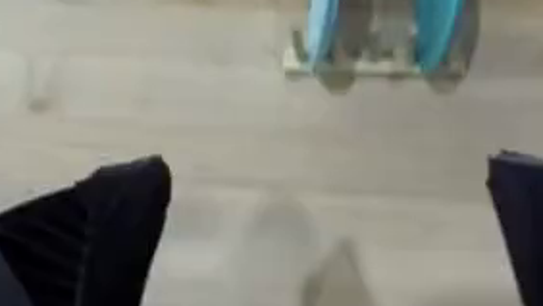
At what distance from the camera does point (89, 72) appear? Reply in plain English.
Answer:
Somewhere near 52.2 cm.
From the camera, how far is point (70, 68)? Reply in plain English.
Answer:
It's about 52.4 cm away.
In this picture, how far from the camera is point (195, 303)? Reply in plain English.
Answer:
Point (195, 303) sits about 47.4 cm away.
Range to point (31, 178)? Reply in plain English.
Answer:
Looks like 50.8 cm.
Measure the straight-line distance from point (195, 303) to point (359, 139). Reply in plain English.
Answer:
Around 15.5 cm.
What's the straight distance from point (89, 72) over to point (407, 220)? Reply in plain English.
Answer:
25.2 cm
